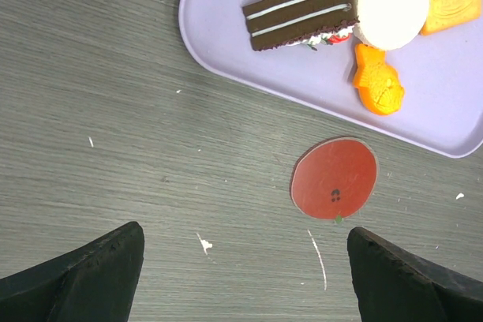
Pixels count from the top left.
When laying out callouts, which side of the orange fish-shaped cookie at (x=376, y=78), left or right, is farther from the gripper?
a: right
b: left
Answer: a
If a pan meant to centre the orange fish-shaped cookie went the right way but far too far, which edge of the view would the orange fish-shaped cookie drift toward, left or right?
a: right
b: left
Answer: b
